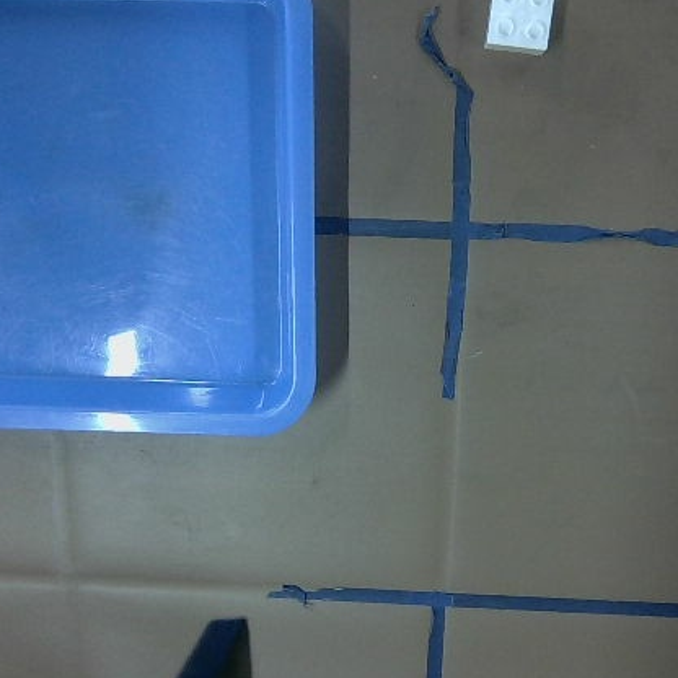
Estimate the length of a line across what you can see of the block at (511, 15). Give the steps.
Actual size ≈ 3.0 cm
Opposite edges: (491, 13), (549, 20)
Size in the image = √((549 - 491)² + (20 - 13)²) = 58 px
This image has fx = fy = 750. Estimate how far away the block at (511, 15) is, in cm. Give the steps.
Distance = focal length × actual size / size in the image = 750 × 3.0 / 58 = 38.8 cm
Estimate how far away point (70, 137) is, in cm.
42.7
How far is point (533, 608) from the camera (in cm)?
49.3
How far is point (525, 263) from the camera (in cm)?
43.8
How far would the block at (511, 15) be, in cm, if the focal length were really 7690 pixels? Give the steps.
Distance = focal length × actual size / size in the image = 7690 × 3.0 / 58 = 397.8 cm
